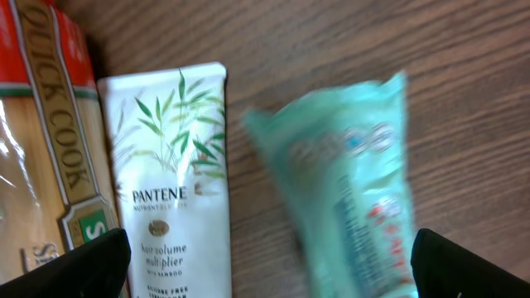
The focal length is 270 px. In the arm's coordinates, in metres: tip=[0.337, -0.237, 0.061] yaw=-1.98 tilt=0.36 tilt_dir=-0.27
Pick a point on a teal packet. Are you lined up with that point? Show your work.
Teal packet: pixel (330, 143)
Going straight down, the gripper lands at: (270, 194)
Offset right in the image ≈ 0.032 m
Offset up in the image ≈ 0.032 m
Image right, in the arm's axes = (cos(yaw), sin(yaw)) = (cos(-1.98), sin(-1.98)) = (-0.398, -0.917)
Image up, in the arm's axes = (-sin(yaw), cos(yaw)) = (0.917, -0.398)
Move = offset right × image right + offset up × image up = 0.032 × (-0.398, -0.917) + 0.032 × (0.917, -0.398) = (0.017, -0.042) m
Target = tip + move = (0.337, -0.237) + (0.017, -0.042) = (0.354, -0.279) m
Distance to move = √(0.017² + (-0.042)²) = 0.045 m
Lined up (within 0.02 m)? 0.045 ≥ 0.02, so no
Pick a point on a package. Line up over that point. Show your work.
Package: pixel (162, 104)
Going straight down, the gripper lands at: (270, 194)
Offset right in the image ≈ -0.058 m
Offset up in the image ≈ 0.052 m
Image right, in the arm's axes = (cos(yaw), sin(yaw)) = (cos(-1.98), sin(-1.98)) = (-0.398, -0.917)
Image up, in the arm's axes = (-sin(yaw), cos(yaw)) = (0.917, -0.398)
Move = offset right × image right + offset up × image up = -0.058 × (-0.398, -0.917) + 0.052 × (0.917, -0.398) = (0.071, 0.032) m
Target = tip + move = (0.337, -0.237) + (0.071, 0.032) = (0.408, -0.205) m
Distance to move = √(0.071² + 0.032²) = 0.078 m
Already lined up (within 0.02 m)? 0.078 ≥ 0.02, so no
